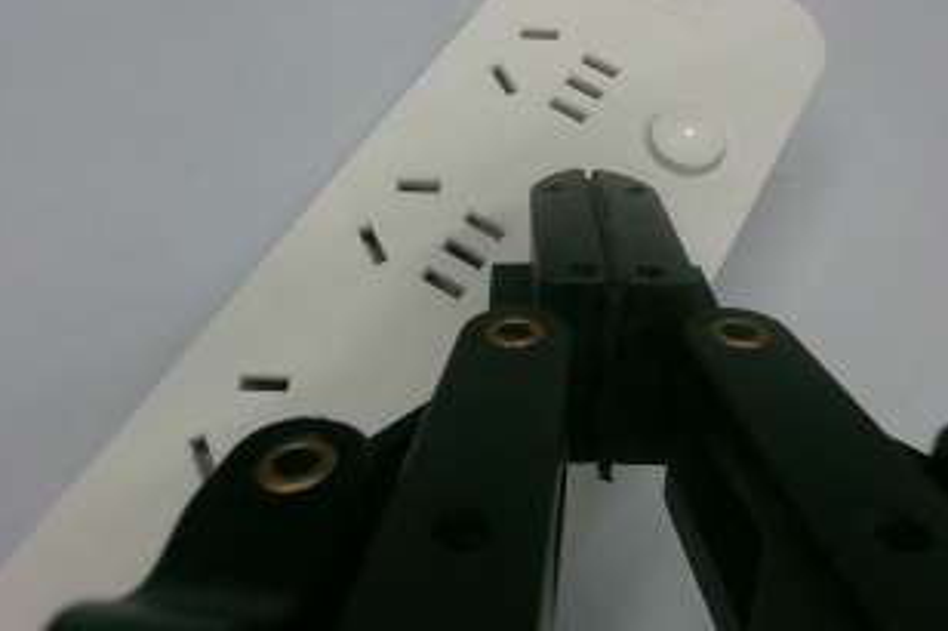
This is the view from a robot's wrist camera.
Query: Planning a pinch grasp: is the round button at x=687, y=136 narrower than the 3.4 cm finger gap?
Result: Yes
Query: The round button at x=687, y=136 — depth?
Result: 13.1 cm
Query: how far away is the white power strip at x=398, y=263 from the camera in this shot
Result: 12.0 cm
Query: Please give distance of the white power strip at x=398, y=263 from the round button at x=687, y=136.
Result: 6.0 cm
